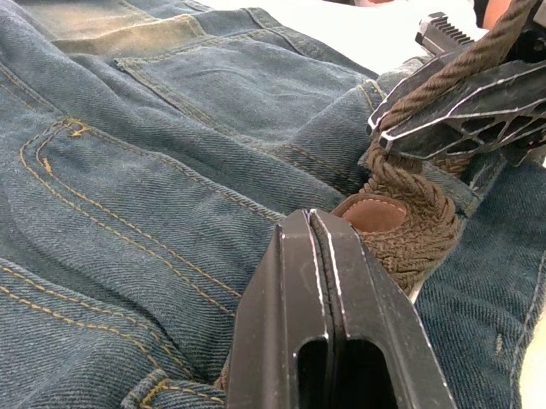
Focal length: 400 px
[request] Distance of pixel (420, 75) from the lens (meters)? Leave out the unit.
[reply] 0.133
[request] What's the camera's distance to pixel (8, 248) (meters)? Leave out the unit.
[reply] 0.132
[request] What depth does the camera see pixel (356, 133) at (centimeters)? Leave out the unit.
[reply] 18.0
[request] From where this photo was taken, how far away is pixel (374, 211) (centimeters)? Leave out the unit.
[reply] 12.2
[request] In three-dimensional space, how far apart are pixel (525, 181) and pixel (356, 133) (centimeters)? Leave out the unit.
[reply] 8.3
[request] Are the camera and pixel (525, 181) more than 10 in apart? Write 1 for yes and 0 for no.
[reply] 0
